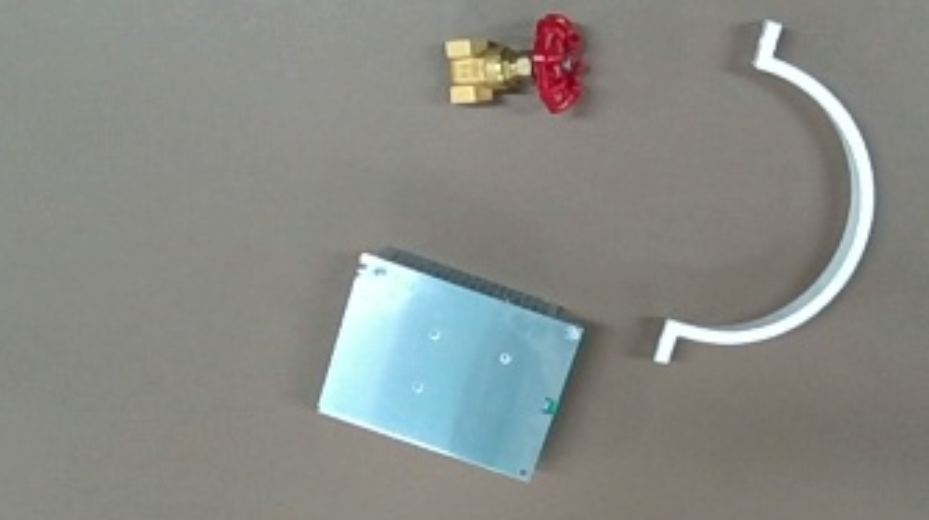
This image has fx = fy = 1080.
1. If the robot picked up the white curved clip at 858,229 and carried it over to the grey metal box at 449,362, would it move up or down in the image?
down
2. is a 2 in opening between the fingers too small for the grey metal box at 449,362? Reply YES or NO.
YES
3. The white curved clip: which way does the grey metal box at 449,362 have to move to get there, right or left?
right
